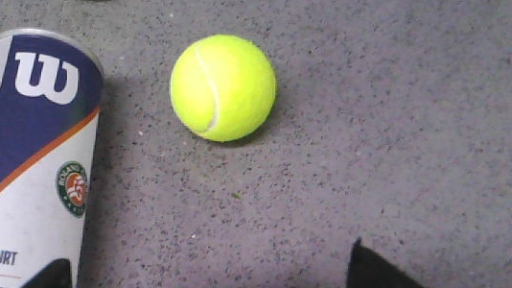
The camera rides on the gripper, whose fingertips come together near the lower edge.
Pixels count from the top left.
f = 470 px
[INFO] EE vertical move in image to aim at the tennis ball at 222,77: up
[INFO] L/R of the can at 10,211 w.r.t. gripper: left
[INFO] the tennis ball at 222,77 depth from viewpoint: 10.4 inches
[INFO] the tennis ball at 222,77 lateral offset from jaws: right: 0.4 inches
